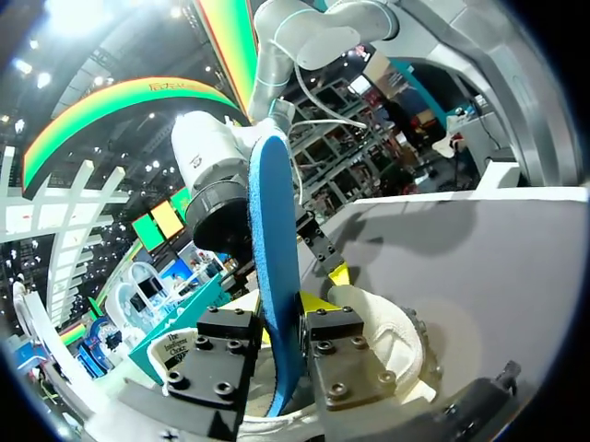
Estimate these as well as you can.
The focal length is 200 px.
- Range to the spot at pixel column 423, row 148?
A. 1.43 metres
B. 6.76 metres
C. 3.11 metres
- C
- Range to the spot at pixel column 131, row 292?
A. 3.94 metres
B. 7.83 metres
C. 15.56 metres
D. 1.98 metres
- A
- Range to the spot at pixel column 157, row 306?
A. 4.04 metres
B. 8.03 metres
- A
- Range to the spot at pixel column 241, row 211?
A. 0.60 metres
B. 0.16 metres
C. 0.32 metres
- B
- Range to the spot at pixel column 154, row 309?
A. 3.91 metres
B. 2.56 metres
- A
